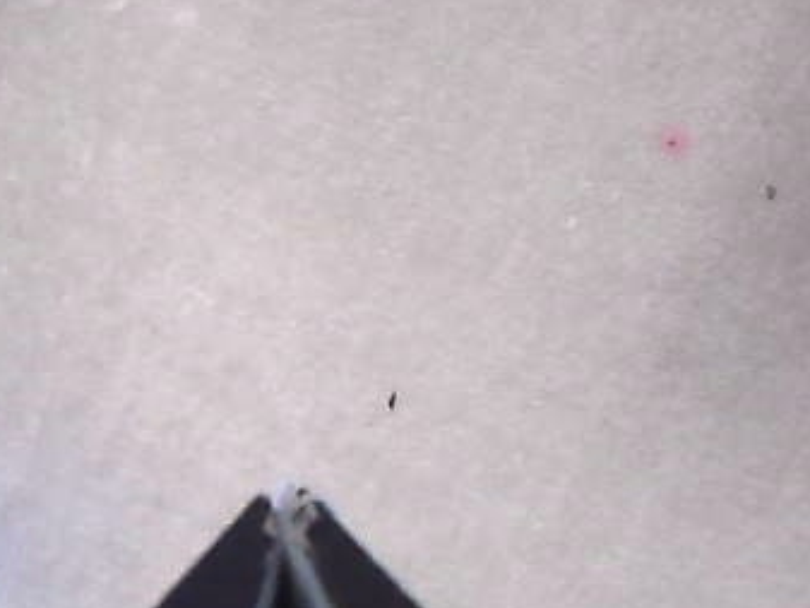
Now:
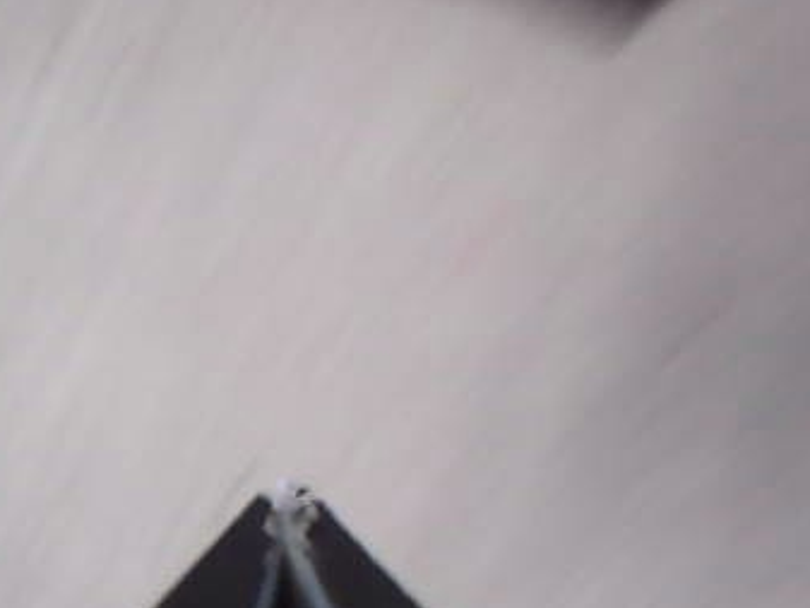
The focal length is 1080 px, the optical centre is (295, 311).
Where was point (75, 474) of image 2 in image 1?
[219, 391]
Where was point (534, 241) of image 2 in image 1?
[730, 159]
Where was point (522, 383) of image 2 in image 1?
[706, 317]
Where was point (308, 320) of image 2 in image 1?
[471, 239]
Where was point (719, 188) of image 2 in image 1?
out of view
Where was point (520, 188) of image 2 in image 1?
[717, 98]
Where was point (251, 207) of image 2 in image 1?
[412, 112]
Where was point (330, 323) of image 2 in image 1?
[494, 243]
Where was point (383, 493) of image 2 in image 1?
[543, 429]
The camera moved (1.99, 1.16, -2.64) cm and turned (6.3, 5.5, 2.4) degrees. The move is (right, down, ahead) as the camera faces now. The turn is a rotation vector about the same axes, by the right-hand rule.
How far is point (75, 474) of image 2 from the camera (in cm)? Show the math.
In image 1: (219, 391)
Lens distortion: small
Corrected for the turn = (219, 391) rotated by (-6.3, -5.5, -2.4) degrees = (118, 519)
Shift in y = 519 − 474 = 45 px
Pixels from centre = 519 − 311 = 208 px
Depth = (focal length × move down − pixels from centre × move ahead) ÷ shift = (1080 × 1.16 − 208 × (-2.64)) ÷ 45 = (1252.8 − (-549.12)) ÷ 45 = 1801.92 ÷ 45 = 40.0 cm
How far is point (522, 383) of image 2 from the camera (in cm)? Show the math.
In image 1: (706, 317)
Lens distortion: small
Corrected for the turn = (706, 317) rotated by (-6.3, -5.5, -2.4) degrees = (595, 420)
Shift in x = 595 − 522 = 73 px
Pixels from centre = 595 − 295 = 300 px
Depth = (focal length × move right − pixels from centre × move ahead) ÷ shift = (1080 × 1.99 − 300 × (-2.64)) ÷ 73 = (2149.2 − (-792)) ÷ 73 = 2941.2 ÷ 73 = 40.3 cm
